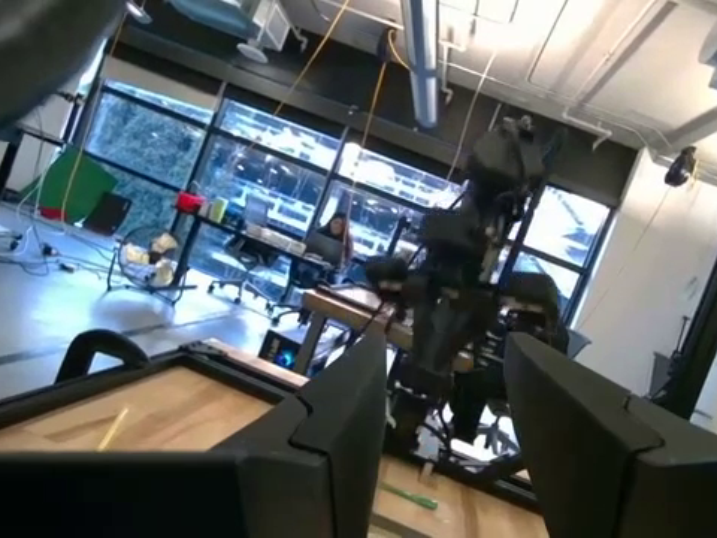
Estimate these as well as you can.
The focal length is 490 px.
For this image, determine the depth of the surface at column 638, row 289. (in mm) approximately 4087 mm
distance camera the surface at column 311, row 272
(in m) approximately 4.922 m
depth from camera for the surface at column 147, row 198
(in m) approximately 5.252 m
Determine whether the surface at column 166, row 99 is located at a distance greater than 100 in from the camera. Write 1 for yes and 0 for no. 1
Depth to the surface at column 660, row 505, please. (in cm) approximately 4.9 cm
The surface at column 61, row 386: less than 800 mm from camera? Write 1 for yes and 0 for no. 1
